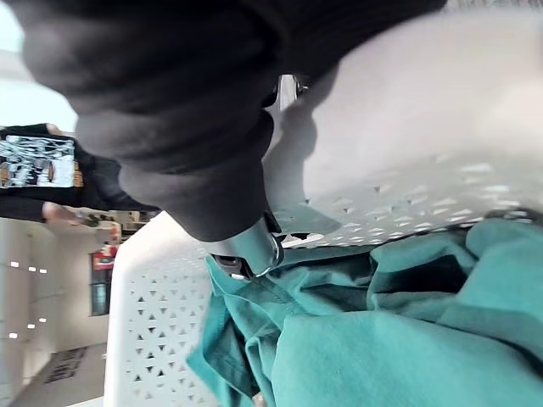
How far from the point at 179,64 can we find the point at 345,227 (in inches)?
3.47

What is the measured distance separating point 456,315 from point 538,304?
0.068ft

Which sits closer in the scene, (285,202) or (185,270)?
(285,202)

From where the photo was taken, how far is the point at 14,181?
1001mm

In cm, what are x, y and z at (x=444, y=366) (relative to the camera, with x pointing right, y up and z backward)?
(5.1, -4.4, -7.3)

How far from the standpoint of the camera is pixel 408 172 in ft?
0.222

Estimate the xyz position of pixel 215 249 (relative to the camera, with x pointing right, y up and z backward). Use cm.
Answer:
(-1.7, -1.3, -8.8)

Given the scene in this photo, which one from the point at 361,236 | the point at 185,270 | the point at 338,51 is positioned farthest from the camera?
the point at 185,270

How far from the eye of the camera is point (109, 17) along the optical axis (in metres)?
0.036

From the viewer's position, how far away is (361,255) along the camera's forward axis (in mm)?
148

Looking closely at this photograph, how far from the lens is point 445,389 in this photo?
0.234 feet

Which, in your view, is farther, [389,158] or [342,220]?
[342,220]

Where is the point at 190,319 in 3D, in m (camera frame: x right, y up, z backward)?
(-0.060, -0.087, -0.211)

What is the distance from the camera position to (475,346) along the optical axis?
0.070 m

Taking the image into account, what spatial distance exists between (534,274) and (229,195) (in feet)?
0.267

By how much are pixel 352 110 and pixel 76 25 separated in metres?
0.056

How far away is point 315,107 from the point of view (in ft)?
0.217

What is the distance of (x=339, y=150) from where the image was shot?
2.71 inches

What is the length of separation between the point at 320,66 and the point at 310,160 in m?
0.023

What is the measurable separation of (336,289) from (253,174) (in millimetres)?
103

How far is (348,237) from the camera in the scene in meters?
0.125

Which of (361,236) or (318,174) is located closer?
(318,174)

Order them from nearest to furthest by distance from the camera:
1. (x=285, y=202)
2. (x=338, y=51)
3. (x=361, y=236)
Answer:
1. (x=338, y=51)
2. (x=285, y=202)
3. (x=361, y=236)
